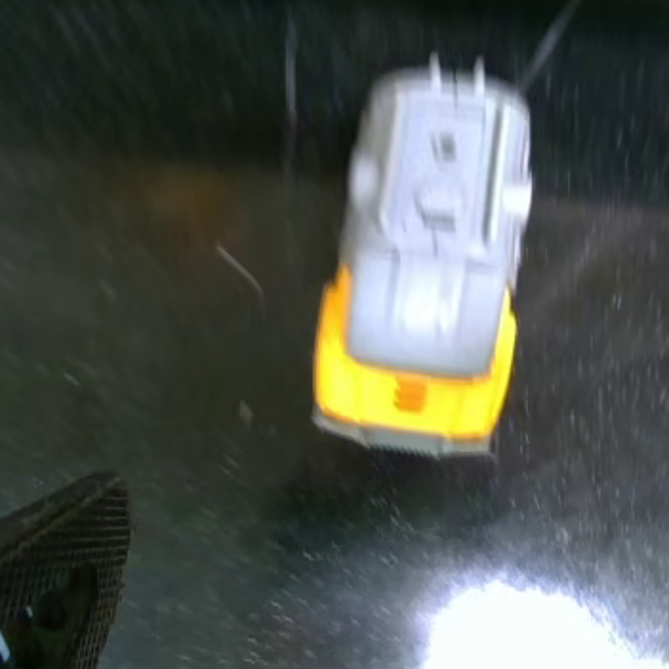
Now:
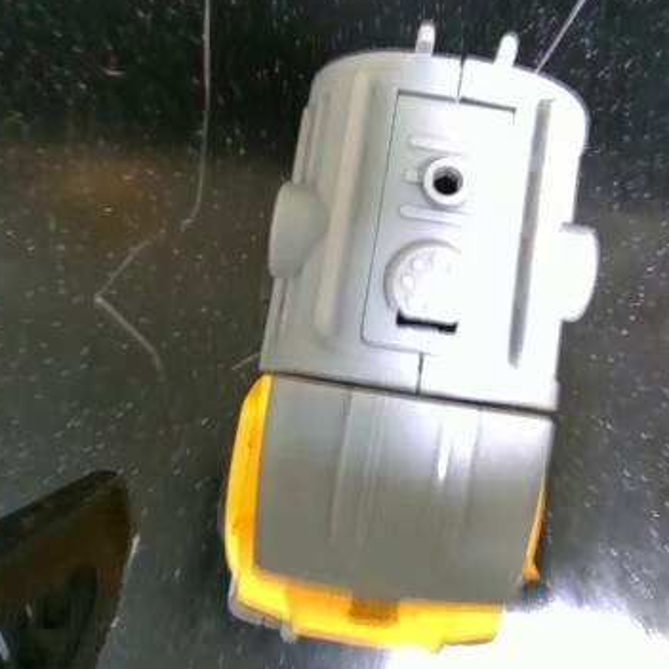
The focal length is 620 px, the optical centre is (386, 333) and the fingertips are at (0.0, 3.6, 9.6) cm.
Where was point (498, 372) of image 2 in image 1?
[476, 246]
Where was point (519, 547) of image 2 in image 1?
[487, 340]
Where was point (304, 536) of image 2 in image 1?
[372, 338]
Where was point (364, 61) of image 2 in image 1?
[400, 86]
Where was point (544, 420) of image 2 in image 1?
[502, 272]
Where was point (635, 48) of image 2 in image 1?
[582, 79]
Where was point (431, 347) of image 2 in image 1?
[441, 235]
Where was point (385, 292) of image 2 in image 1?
[416, 205]
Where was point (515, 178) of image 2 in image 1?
[484, 145]
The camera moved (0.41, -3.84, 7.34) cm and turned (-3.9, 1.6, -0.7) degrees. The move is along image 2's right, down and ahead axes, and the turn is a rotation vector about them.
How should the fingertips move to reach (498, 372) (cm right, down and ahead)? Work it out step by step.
In image 1: (476, 246)
Lens distortion: small
Corrected for the turn = (476, 246) rotated by (3.9, -1.6, 0.7) degrees = (461, 204)
Parallax in y = 204 - 372 = -168 px
Pixels from centre = 204 - 333 = -129 px
Depth = (focal length × move down - pixels from centre × move ahead) / parallax = (620 × (-3.84) - (-129) × 7.34) / (-168) = (-2380.8 - (-946.86)) / (-168) = -1433.94 / (-168) = 8.5 cm
Right of the camera = (x - centre x) × depth / focal length = (498 - 386) × 8.5 / 620 = 1.5 cm
Down from the camera = (y - centre y) × depth / focal length = (372 - 333) × 8.5 / 620 = 0.5 cm
From the fingertips = (right, down, depth) - fingertips = (1.5, 0.5, 8.5) - (0.0, 3.6, 9.6) = (1.5, -3.1, -1.1) cm
Between the fingers? no
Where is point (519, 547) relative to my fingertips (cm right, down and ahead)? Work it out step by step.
In image 1: (487, 340)
Lens distortion: small
Corrected for the turn = (487, 340) rotated by (3.9, -1.6, 0.7) degrees = (470, 299)
Parallax in y = 299 - 547 = -248 px
Pixels from centre = 299 - 333 = -34 px
Depth = (focal length × move down - pixels from centre × move ahead) / parallax = (620 × (-3.84) - (-34) × 7.34) / (-248) = (-2380.8 - (-249.56)) / (-248) = -2131.24 / (-248) = 8.6 cm
Right of the camera = (x - centre x) × depth / focal length = (519 - 386) × 8.6 / 620 = 1.8 cm
Down from the camera = (y - centre y) × depth / focal length = (547 - 333) × 8.6 / 620 = 3.0 cm
From the fingertips = (right, down, depth) - fingertips = (1.8, 3.0, 8.6) - (0.0, 3.6, 9.6) = (1.8, -0.6, -1.0) cm
Between the fingers? yes
